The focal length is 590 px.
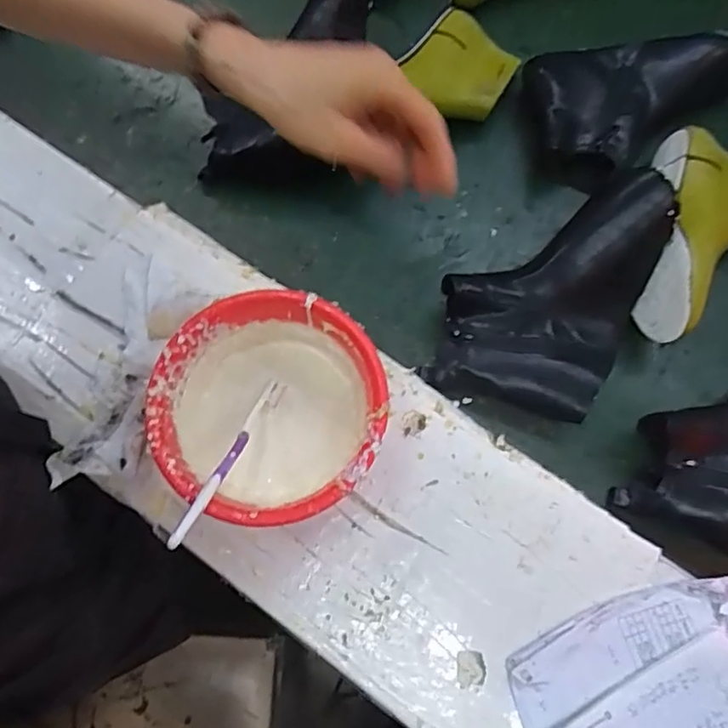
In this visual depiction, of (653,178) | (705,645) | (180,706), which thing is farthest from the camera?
(180,706)

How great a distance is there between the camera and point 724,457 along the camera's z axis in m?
0.521

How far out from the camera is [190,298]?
0.570 metres

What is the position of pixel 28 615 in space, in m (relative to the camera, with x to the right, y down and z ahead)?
(-0.255, 0.191, 0.446)

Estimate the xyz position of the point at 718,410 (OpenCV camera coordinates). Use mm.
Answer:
(330, 43, 546)

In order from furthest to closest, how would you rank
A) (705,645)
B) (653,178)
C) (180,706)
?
(180,706)
(653,178)
(705,645)

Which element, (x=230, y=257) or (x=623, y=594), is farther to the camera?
(x=230, y=257)

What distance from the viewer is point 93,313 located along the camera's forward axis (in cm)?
58.1

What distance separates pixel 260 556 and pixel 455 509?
0.176m

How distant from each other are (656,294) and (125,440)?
52.0cm

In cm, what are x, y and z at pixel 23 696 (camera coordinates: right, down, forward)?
(-30.1, 29.4, 51.8)

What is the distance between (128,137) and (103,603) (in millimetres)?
524

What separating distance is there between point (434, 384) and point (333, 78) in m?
0.305

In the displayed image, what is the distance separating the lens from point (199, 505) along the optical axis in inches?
17.67

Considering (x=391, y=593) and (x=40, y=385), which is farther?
(x=40, y=385)

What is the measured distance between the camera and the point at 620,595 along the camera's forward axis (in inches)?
19.59

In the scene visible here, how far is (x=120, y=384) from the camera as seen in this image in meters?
0.542

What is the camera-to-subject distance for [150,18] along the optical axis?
1.123ft

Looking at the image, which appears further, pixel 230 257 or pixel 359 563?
pixel 230 257

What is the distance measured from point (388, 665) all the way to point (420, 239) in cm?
42.2

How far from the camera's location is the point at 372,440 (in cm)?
46.9

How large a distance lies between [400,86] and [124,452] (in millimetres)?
376

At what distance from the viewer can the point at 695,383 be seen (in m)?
0.604
